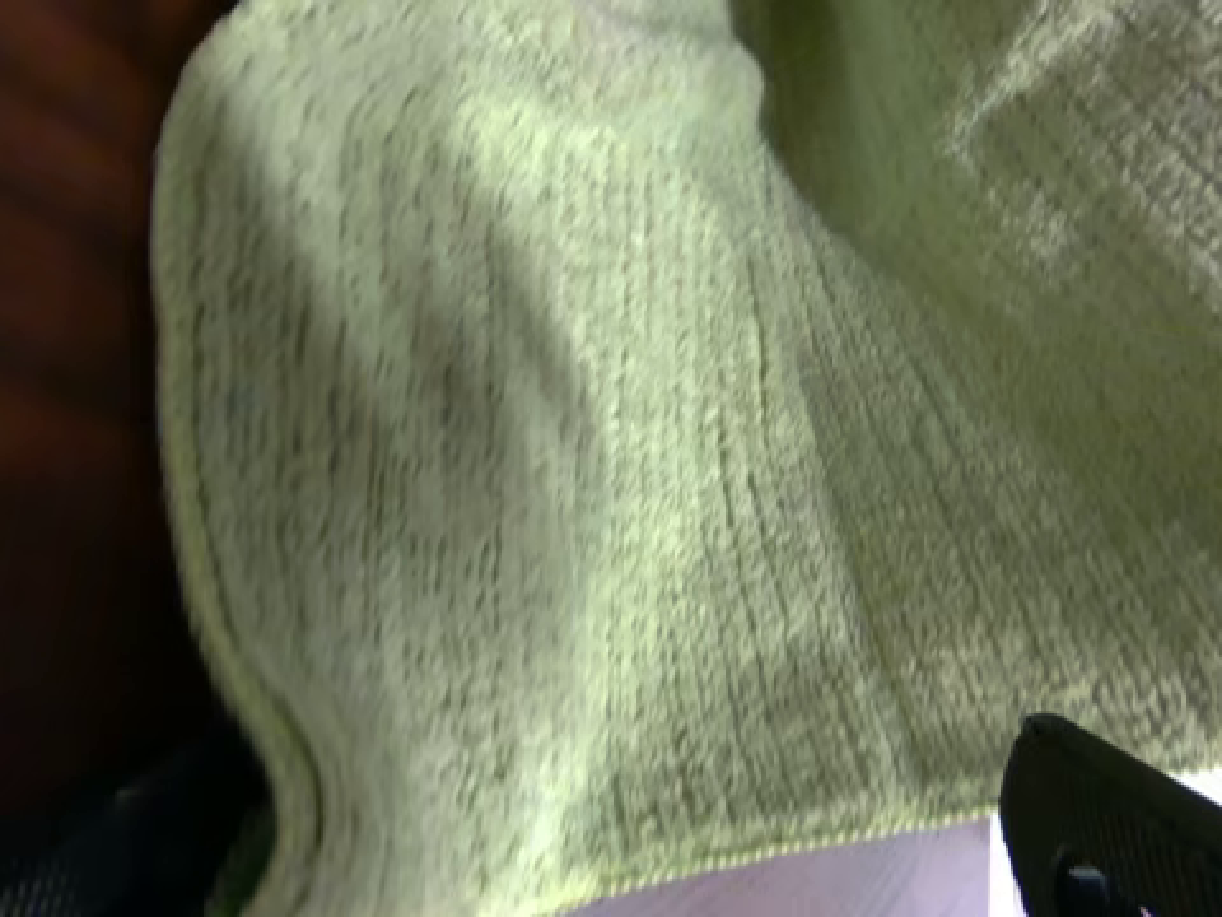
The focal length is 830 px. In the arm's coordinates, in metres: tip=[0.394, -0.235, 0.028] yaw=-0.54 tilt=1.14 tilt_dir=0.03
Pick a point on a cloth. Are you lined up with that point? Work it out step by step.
Cloth: pixel (795, 357)
Spot straight below the gripper: (396, 715)
Gap right in the image ≈ 0.085 m
Gap up in the image ≈ 0.060 m
Image right, in the arm's axes = (cos(yaw), sin(yaw)) = (cos(-0.54), sin(-0.54)) = (0.858, -0.514)
Image up, in the arm's axes = (-sin(yaw), cos(yaw)) = (0.514, 0.858)
Move = gap right × image right + gap up × image up = 0.085 × (0.858, -0.514) + 0.060 × (0.514, 0.858) = (0.104, 0.008) m
Target = tip + move = (0.394, -0.235) + (0.104, 0.008) = (0.498, -0.227) m
Distance to move = √(0.104² + 0.008²) = 0.104 m
Lined up (within 0.02 m)? 0.104 ≥ 0.02, so no
